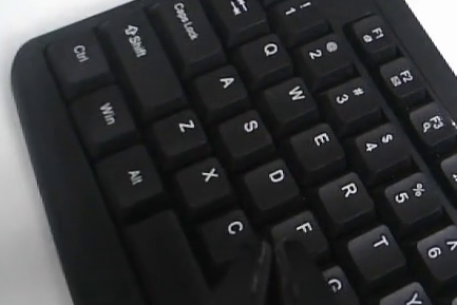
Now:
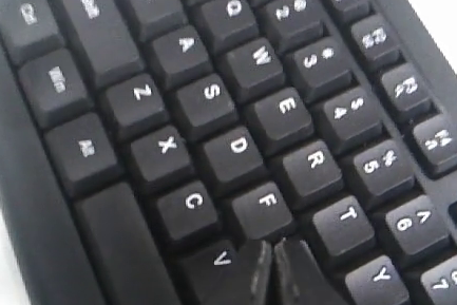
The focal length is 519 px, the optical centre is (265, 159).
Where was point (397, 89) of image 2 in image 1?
[424, 125]
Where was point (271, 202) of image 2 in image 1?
[308, 229]
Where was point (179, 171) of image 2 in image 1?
[221, 199]
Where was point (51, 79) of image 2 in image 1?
[102, 113]
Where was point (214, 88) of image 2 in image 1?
[253, 122]
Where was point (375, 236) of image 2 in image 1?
[407, 264]
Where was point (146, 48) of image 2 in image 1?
[189, 85]
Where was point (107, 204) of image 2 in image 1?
[153, 230]
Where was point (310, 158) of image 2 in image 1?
[344, 189]
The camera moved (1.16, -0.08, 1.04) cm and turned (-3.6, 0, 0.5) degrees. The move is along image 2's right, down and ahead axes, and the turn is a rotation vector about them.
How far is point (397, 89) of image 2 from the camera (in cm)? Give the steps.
In image 1: (424, 125)
Lens distortion: small
With the camera's turn undone = (424, 125) rotated by (3.6, 0, -0.5) degrees = (425, 91)
Disparity in x = 425 - 397 = 28 px
Pixels from centre = 425 - 265 = 160 px
Depth = (focal length * move right - pixels from centre * move ahead) / disparity = (519 * 1.16 - 160 * 1.04) / 28 = (602.04 - 166.4) / 28 = 435.64 / 28 = 15.6 cm
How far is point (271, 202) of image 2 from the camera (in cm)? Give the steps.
In image 1: (308, 229)
Lens distortion: small
With the camera's turn undone = (308, 229) rotated by (3.6, 0, -0.5) degrees = (308, 196)
Disparity in x = 308 - 271 = 37 px
Pixels from centre = 308 - 265 = 43 px
Depth = (focal length * move right - pixels from centre * move ahead) / disparity = (519 * 1.16 - 43 * 1.04) / 37 = (602.04 - 44.72) / 37 = 557.32 / 37 = 15.1 cm
